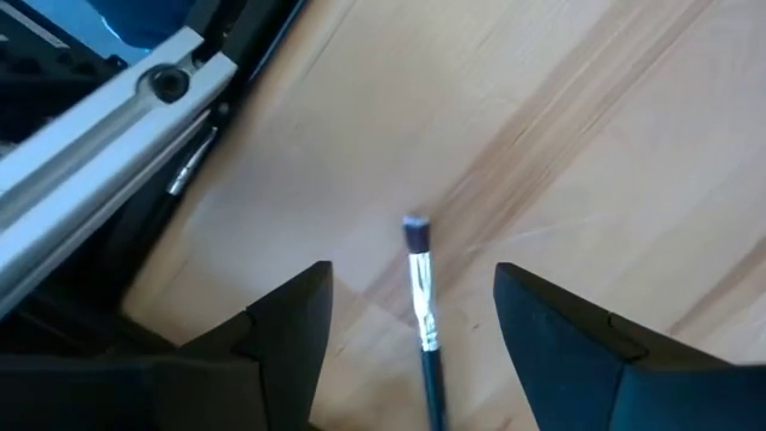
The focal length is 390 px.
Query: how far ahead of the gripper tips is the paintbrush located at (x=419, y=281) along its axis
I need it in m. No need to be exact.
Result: 0.03 metres
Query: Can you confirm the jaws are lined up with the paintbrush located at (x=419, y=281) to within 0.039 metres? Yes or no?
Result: yes
